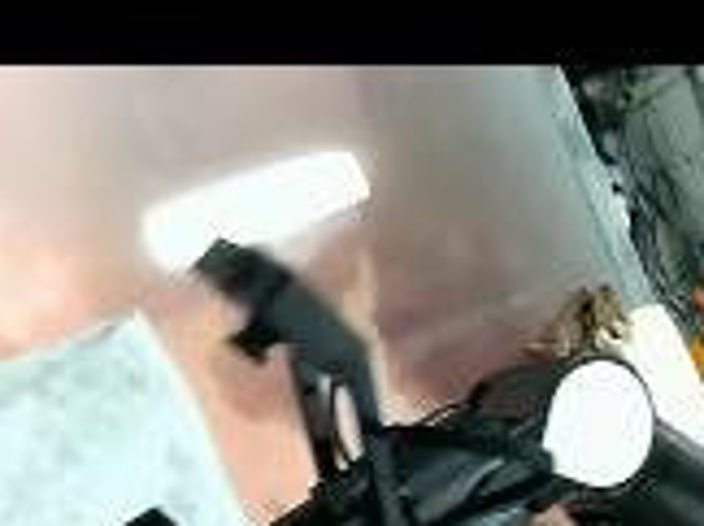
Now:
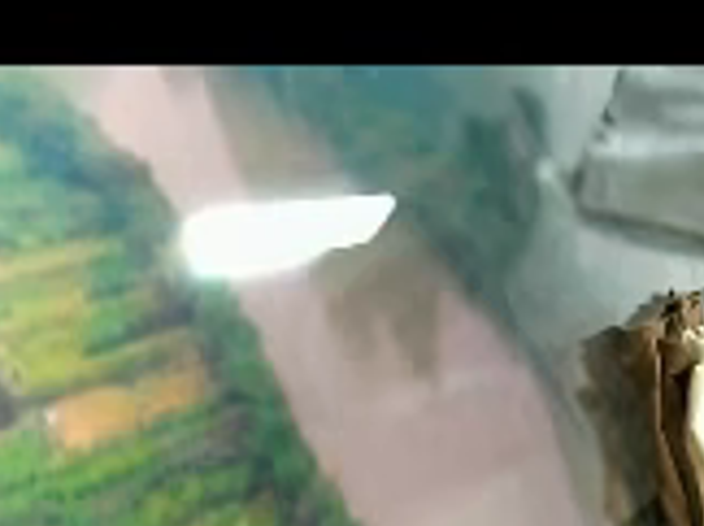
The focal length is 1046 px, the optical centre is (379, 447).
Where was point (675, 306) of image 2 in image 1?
[589, 304]
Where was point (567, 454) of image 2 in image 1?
hidden
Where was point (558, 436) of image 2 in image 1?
hidden
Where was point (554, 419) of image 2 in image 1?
hidden
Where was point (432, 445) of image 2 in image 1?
out of view
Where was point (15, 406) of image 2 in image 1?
out of view
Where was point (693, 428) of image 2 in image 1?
hidden
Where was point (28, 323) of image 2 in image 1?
out of view
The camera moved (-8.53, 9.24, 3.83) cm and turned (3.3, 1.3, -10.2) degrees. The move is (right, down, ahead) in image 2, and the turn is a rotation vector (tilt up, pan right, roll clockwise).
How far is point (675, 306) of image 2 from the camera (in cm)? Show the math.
Same point in image 1: (589, 304)
Lens distortion: small
Corrected for the turn = (589, 304) rotated by (-3.3, -1.3, 10.2) degrees = (580, 402)
Disparity in y = 402 - 306 = 96 px
Pixels from centre = 402 - 447 = -45 px
Depth = (focal length · move down - pixels from centre · move ahead) / disparity = (1046 · 9.24 - (-45) · 3.83) / 96 = (9665.04 - (-172.35)) / 96 = 9837.39 / 96 = 102.5 cm
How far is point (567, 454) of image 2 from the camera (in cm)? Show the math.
Same point in image 1: hidden, so can't triangulate
Depth ≈ 82.6 cm
